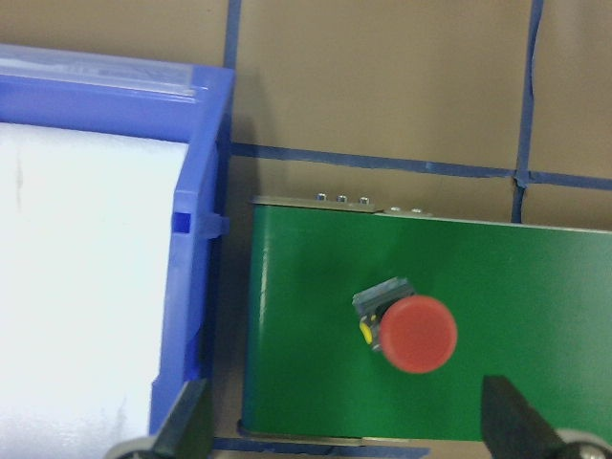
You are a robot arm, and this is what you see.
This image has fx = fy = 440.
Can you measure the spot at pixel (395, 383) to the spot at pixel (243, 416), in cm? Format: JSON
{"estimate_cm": 10}
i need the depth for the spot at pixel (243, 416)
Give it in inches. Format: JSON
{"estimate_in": 11}
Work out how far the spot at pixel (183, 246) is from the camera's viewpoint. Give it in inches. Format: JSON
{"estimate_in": 9}
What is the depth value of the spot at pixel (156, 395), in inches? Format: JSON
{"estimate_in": 9}
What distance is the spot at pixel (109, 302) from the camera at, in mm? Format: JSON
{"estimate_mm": 318}
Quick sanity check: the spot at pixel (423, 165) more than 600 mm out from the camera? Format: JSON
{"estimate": false}
